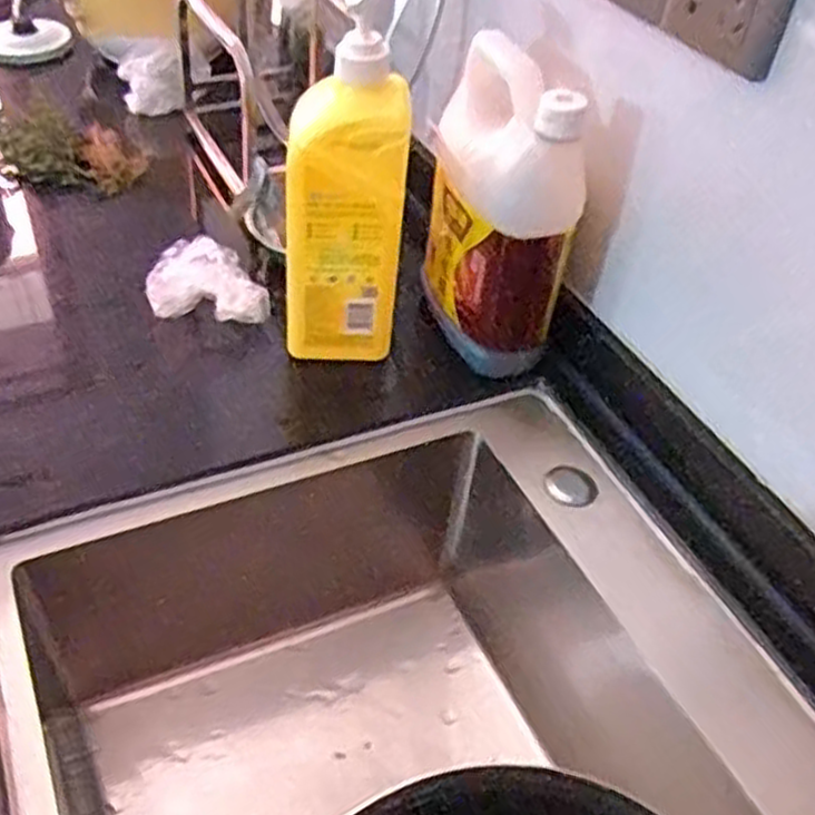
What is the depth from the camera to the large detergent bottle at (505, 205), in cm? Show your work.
Edges: (520, 47), (490, 378)
Physical size across the line of sight ≈ 25.2 cm
Size in pixels = √((520 − 490)² + (378 − 47)²) = 332 px
Focal length ≈ 880 px
Depth = focal length × physical size ÷ size in pixels = 880 × 25.2 ÷ 332 = 66.8 cm
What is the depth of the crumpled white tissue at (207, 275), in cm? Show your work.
Edges: (144, 292), (268, 292)
Physical size across the line of sight ≈ 10.7 cm
Size in pixels = 268 − 144 = 124 px
Depth = focal length × physical size ÷ size in pixels = 880 × 10.7 ÷ 124 = 75.9 cm
